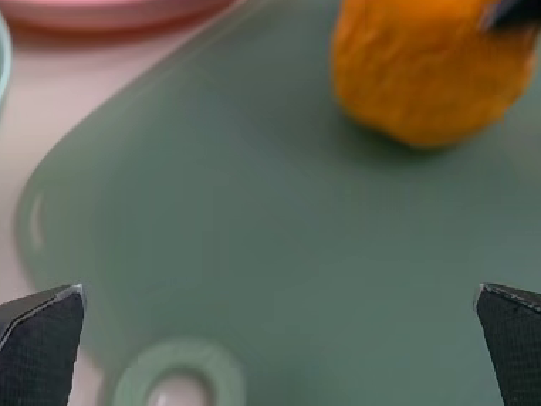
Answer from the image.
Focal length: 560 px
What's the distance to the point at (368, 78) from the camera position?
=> Around 7.4 inches.
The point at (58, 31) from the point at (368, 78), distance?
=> The distance is about 6.0 inches.
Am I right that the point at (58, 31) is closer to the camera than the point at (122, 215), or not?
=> no
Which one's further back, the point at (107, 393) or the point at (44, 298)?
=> The point at (107, 393) is more distant.
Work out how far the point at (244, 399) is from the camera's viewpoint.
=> Roughly 5.6 inches from the viewpoint.
